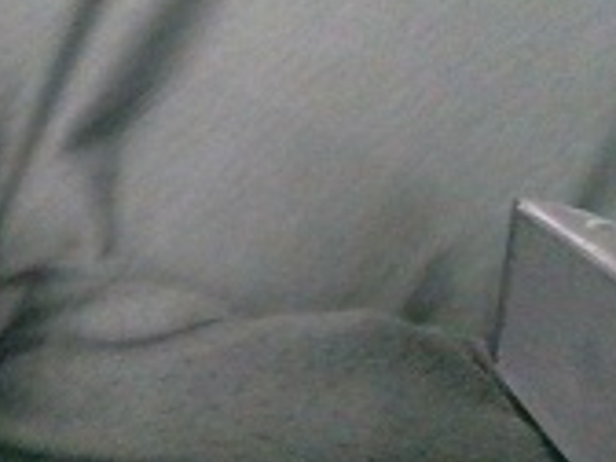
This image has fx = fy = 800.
Of pixel (111, 438) and pixel (174, 64), which one is farther from the camera?

Pixel (174, 64)

What's the length of the vector from pixel (254, 82) to pixel (27, 148)? Roughly is fine.

4 centimetres

How far is pixel (573, 111) from where the picture was taken? Roughly is fine.

13 centimetres

What distance separates pixel (27, 148) from the camera? Roughly is fine.

12 centimetres

What's the depth to pixel (218, 45)? Roughly is fine.

13 centimetres

